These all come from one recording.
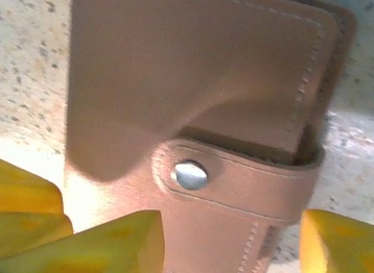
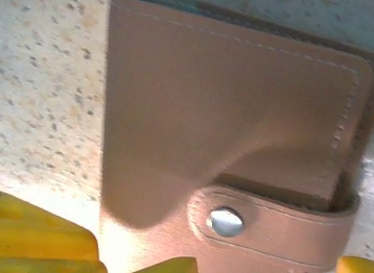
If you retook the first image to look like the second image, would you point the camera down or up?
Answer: Up.
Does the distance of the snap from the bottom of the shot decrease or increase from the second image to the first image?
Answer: Increase.
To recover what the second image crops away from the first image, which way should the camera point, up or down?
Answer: Down.
